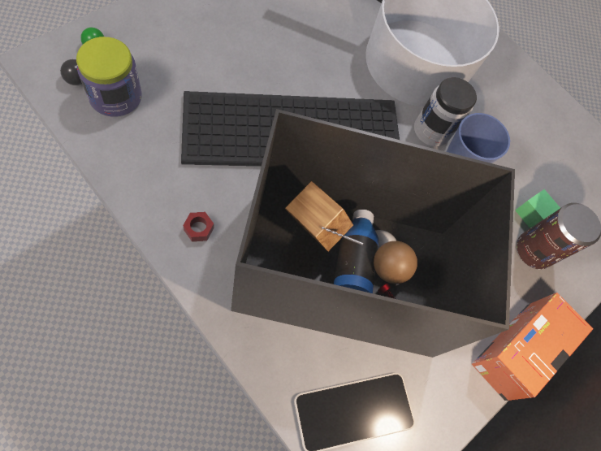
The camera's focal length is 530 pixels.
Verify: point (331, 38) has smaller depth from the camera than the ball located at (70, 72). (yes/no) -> No.
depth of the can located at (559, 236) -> Approximately 74.9 centimetres.
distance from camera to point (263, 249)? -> Approximately 78.9 centimetres.
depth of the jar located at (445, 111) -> Approximately 81.7 centimetres.
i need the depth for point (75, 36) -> Approximately 88.3 centimetres.
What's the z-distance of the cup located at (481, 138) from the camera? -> Approximately 86.1 centimetres.
